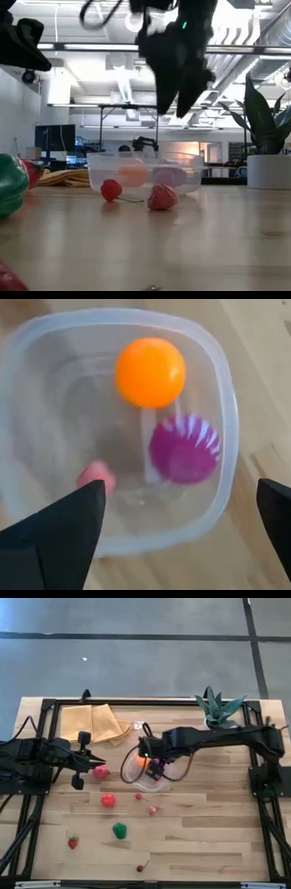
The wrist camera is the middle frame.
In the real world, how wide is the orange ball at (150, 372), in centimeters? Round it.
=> Around 5 centimeters, I'd say.
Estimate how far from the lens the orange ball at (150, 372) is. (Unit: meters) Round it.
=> Approximately 0.18 meters.
